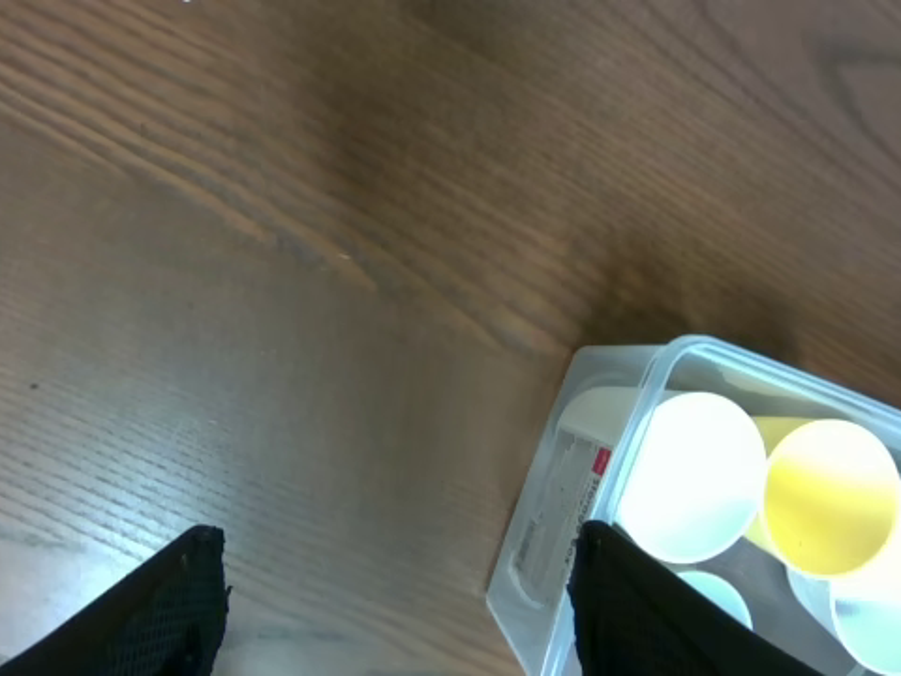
> Would the gripper have to move left or right to meet the yellow cup seen at (824, 522)?
right
> Forward gap along the tool axis between gripper tips and the yellow cup seen at (824, 522)?
0.158 m
> Find the depth of the container seen at (582, 466).
0.288 m
> Hey, is the white cup seen at (695, 479) within 0.1 m of your fingertips right now?
no
